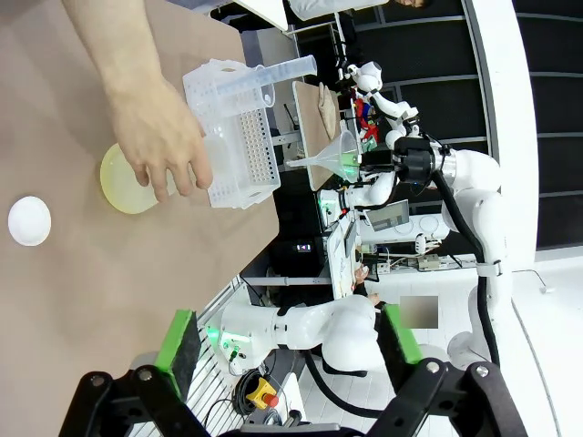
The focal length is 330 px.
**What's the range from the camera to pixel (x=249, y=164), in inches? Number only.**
31.1

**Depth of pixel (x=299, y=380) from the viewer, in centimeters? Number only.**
308.1

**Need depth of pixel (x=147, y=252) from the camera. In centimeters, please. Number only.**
46.1

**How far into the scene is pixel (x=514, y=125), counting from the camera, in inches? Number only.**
143.1

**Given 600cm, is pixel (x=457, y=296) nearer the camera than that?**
yes

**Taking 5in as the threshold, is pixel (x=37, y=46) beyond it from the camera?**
yes

